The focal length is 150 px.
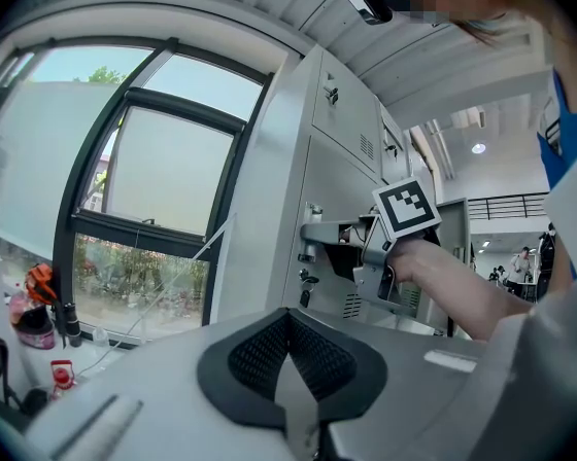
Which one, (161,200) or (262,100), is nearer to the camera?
(161,200)

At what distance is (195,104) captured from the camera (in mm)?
767

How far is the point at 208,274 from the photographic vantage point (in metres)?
0.797

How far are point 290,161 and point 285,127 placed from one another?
0.149m

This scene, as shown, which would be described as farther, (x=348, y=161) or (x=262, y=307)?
(x=348, y=161)

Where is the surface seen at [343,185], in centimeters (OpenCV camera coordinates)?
(12.7, -10.4, 34.1)

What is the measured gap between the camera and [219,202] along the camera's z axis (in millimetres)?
882

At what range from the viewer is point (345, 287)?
335 millimetres

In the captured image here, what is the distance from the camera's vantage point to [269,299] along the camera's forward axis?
238 millimetres

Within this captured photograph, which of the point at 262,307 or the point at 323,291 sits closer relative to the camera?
the point at 262,307

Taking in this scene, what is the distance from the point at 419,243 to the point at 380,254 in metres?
0.052

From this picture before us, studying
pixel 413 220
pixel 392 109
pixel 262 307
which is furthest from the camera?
pixel 392 109

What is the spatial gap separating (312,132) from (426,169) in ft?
3.656

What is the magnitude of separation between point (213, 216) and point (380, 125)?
94.2 cm

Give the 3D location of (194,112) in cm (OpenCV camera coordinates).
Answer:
(-61.0, -77.0, 77.9)

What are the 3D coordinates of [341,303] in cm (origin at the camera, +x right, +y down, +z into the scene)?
(12.2, 16.6, 32.6)

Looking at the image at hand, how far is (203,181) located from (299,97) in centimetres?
79.1

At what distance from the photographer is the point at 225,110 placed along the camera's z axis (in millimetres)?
912

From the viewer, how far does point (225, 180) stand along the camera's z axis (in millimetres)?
899

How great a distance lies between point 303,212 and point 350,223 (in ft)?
0.336

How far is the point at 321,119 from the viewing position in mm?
320

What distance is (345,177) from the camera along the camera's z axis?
348 mm

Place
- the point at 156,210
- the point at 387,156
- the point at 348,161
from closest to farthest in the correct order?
1. the point at 348,161
2. the point at 387,156
3. the point at 156,210
